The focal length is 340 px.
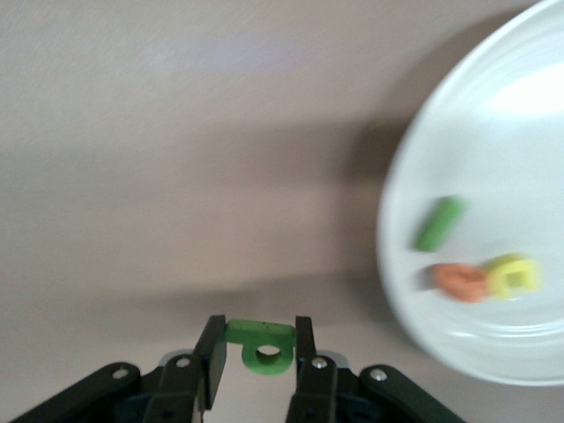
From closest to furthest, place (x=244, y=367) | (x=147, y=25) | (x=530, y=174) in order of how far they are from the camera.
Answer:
1. (x=147, y=25)
2. (x=530, y=174)
3. (x=244, y=367)

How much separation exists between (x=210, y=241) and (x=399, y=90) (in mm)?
124

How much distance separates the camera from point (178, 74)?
0.527 feet

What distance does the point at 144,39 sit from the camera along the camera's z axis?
156 millimetres

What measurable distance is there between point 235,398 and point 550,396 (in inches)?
8.24

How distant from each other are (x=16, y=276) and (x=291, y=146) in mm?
171

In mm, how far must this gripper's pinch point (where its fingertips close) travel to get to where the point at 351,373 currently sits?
56

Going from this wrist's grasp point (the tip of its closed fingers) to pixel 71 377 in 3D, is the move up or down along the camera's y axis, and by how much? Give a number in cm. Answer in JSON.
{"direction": "down", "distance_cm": 4.5}

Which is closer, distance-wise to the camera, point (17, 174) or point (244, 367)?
point (17, 174)

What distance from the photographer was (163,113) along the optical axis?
0.544 ft

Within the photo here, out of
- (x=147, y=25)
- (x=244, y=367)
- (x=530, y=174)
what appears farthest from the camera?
(x=244, y=367)

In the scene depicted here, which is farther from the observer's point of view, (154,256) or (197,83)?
(154,256)

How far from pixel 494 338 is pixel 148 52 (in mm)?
243

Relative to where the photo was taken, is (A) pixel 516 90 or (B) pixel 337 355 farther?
(B) pixel 337 355

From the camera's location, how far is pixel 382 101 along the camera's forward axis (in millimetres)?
165

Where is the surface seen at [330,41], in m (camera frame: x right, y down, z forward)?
(0.022, -0.079, 0.157)

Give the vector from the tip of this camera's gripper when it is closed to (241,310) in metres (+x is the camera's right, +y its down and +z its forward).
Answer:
(-0.015, -0.002, 0.037)

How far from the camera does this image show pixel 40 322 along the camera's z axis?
0.201 metres

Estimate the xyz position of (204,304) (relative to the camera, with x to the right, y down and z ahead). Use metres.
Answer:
(-0.047, 0.054, 0.199)

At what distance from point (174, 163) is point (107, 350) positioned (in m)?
0.127

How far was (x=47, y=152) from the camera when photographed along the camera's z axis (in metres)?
0.170

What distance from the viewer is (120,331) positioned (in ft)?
0.670

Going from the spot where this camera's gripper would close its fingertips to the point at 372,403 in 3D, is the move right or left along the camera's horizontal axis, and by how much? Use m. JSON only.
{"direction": "right", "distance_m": 0.037}

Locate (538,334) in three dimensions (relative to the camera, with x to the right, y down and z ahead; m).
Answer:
(0.150, 0.072, 0.200)

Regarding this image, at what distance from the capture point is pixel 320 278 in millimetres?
195

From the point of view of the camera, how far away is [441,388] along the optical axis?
0.732ft

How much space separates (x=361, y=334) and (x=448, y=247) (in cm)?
7.3
